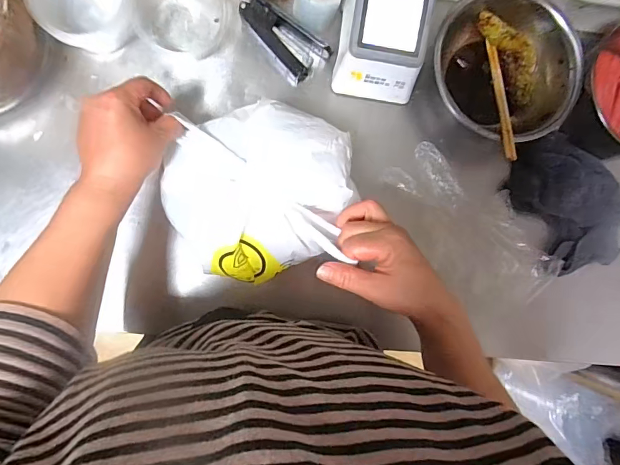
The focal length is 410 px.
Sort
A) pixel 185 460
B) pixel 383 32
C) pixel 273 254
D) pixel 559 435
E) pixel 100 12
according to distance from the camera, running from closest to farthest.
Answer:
1. pixel 185 460
2. pixel 273 254
3. pixel 100 12
4. pixel 383 32
5. pixel 559 435

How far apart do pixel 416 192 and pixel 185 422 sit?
392 mm

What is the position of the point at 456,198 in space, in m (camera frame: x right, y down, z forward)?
(0.191, -0.044, 0.528)

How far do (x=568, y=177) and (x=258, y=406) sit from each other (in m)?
0.49

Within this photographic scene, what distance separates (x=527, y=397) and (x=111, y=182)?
106.6 cm

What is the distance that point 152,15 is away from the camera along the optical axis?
0.51m

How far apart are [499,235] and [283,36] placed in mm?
364

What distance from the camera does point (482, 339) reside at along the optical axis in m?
0.51

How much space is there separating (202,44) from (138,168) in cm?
23.2

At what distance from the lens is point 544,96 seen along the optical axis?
1.692ft

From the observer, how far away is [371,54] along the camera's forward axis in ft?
1.51

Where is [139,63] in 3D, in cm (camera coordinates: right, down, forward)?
(-20.5, -20.4, 51.7)

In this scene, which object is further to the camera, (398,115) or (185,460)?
(398,115)

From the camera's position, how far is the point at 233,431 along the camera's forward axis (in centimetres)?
20.6

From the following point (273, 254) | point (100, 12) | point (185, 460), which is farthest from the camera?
point (100, 12)

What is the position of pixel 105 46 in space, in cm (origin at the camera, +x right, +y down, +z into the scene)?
(-23.6, -21.5, 49.6)

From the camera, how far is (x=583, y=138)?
0.53 metres

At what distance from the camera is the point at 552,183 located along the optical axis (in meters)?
0.50

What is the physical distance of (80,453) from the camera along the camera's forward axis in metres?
0.20

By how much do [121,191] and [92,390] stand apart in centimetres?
18.3

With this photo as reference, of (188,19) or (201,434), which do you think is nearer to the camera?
(201,434)

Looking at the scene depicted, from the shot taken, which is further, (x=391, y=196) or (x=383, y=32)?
(x=383, y=32)

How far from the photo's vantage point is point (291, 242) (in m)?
0.42
